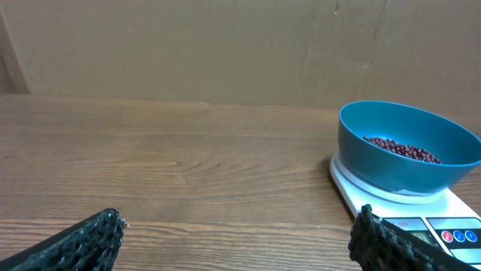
Prompt: how far in front of the tool tip is the bowl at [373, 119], along the approach
Response: approx. 29.9 cm

Prompt: how far in front of the tool tip is the white plastic scale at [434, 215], along the approach
Response: approx. 15.4 cm

Prompt: In this picture, the white plastic scale is left of the gripper or right?
Response: right

Prompt: does the gripper need to shift right to line up with the bowl
Response: yep

